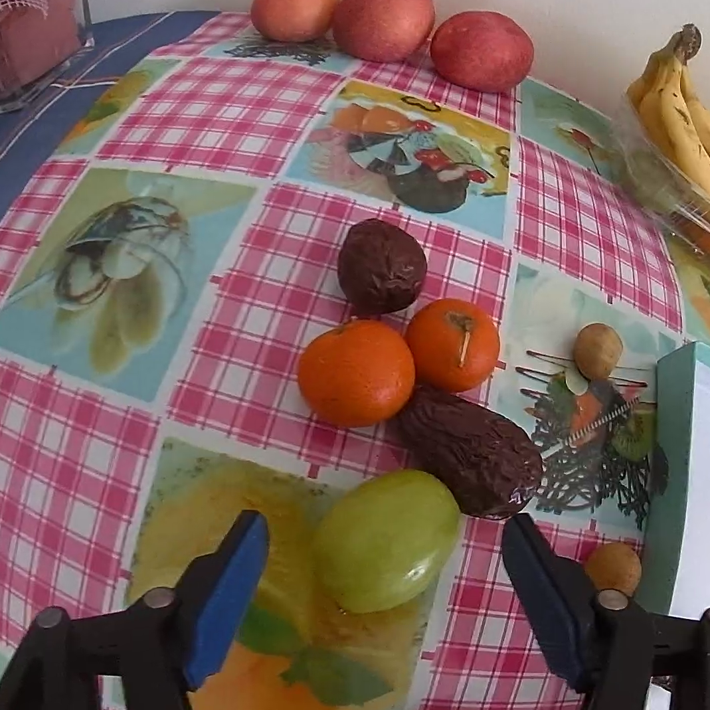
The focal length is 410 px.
- Image-space vertical direction of the green fruit @ (385, 552) relative to the round dark fruit @ (382, 267): up or down?
- Down
- If the round dark fruit @ (382, 267) were slid to the long dark wrinkled fruit @ (471, 456), which way would it move in the image, down or up?
- Down
- For grasp planning: is the width of the green fruit @ (385, 552) less than 30 millimetres?
- No
